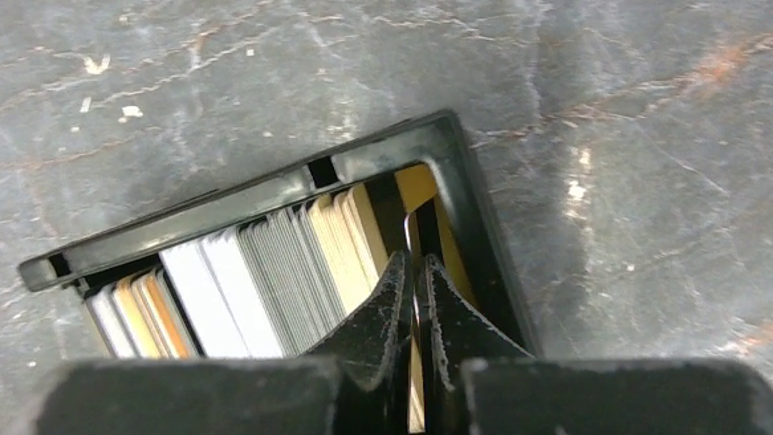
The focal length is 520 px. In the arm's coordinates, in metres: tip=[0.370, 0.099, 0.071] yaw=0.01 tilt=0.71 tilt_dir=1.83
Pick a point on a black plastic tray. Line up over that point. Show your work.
Black plastic tray: pixel (431, 141)
Where the gripper would land: (446, 218)
Error right in the picture ≈ 0.006 m (as if seen from straight overhead; perspective puts the point's pixel left of the landing spot)
Error up in the picture ≈ 0.036 m
Picture right, in the arm's axes = (cos(yaw), sin(yaw)) = (cos(0.01), sin(0.01)) = (1.000, 0.010)
Picture up, in the arm's axes = (-sin(yaw), cos(yaw)) = (-0.010, 1.000)
Move = error right × picture right + error up × picture up = 0.006 × (1.000, 0.010) + 0.036 × (-0.010, 1.000) = (0.006, 0.036) m
Goal = tip + move = (0.370, 0.099) + (0.006, 0.036) = (0.376, 0.135) m
Length of the move = √(0.006² + 0.036²) = 0.036 m
Lined up before moving (within 0.02 m)? 0.036 ≥ 0.02, so no
